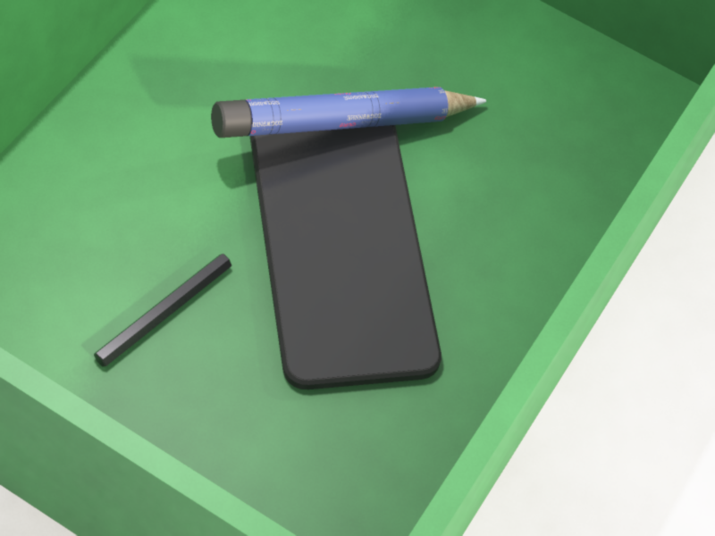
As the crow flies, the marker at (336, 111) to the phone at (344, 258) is 7.4 centimetres.
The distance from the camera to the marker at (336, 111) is 73.6 centimetres.
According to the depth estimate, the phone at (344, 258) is 72.0 centimetres from the camera.
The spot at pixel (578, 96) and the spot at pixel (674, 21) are 6.3 centimetres apart.
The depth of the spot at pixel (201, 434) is 67.3 centimetres.
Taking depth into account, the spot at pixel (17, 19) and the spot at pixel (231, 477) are 23.0 centimetres apart.
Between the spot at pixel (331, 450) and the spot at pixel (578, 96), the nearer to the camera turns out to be the spot at pixel (331, 450).
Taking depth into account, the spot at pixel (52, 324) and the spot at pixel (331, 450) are 14.2 centimetres apart.
